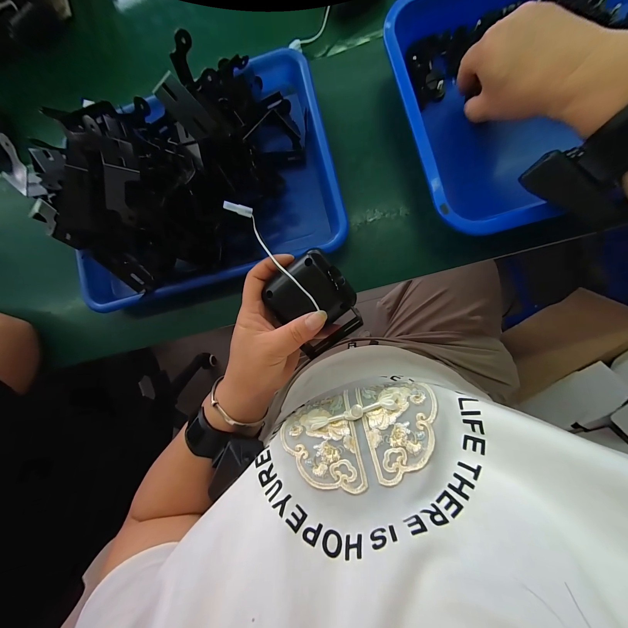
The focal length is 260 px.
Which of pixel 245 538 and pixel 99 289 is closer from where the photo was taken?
pixel 245 538

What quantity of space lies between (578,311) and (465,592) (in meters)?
0.726

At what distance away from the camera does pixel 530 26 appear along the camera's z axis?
0.644 feet

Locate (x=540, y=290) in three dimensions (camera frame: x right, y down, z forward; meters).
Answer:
(0.695, -0.073, 0.812)

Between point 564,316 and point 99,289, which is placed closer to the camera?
point 99,289

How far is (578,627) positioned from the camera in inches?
4.11

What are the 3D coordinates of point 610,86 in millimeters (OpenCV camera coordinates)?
(194, -149, 173)

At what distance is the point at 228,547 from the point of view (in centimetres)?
16.6

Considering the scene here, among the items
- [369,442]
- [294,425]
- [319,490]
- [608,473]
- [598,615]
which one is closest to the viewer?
[598,615]

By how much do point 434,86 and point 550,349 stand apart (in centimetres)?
61.1

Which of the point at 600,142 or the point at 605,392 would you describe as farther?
the point at 605,392

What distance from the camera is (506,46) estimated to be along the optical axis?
0.206 metres

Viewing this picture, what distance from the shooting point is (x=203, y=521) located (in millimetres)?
190

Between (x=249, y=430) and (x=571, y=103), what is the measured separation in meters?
0.377

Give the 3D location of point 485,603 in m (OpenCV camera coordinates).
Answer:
(0.078, 0.132, 0.120)

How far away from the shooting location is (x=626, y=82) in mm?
169

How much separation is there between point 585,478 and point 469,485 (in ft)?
0.192

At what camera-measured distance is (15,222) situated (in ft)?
1.441

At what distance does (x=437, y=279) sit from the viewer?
51.5 cm

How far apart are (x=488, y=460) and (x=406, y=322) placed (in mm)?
365

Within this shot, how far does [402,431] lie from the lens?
8.05 inches

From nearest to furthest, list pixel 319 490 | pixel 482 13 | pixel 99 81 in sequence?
pixel 319 490 → pixel 482 13 → pixel 99 81

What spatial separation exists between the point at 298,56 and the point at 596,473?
441mm
